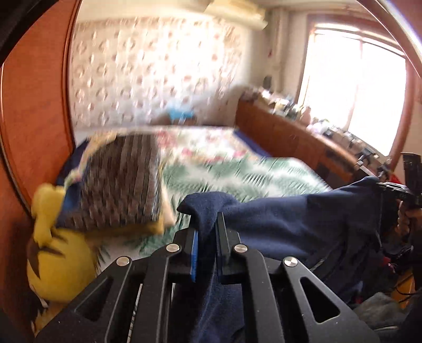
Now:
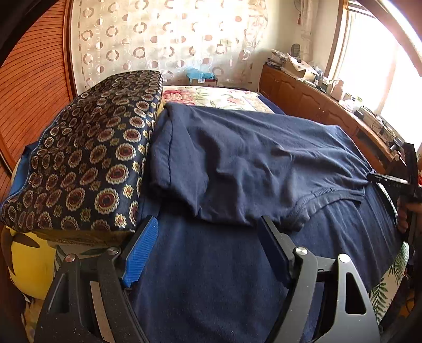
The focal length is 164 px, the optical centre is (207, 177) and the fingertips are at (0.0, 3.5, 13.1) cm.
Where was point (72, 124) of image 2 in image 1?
[105, 172]
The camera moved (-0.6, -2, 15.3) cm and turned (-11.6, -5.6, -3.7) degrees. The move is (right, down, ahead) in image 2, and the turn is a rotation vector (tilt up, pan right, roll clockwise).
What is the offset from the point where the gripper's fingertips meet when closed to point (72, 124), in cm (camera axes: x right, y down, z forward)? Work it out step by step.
In image 1: (105, 172)
Lens distortion: too large to triangulate
Depth by eye ≈ 14.6 cm
Right of the camera ≈ -17.0 cm
Down from the camera ≈ -6.7 cm
Offset = (right, down, depth) - fingertips = (-17.0, -6.7, 14.6) - (0.0, 3.5, 13.1) = (-17.0, -10.2, 1.5) cm
Would closing now pinch that exact spot? no
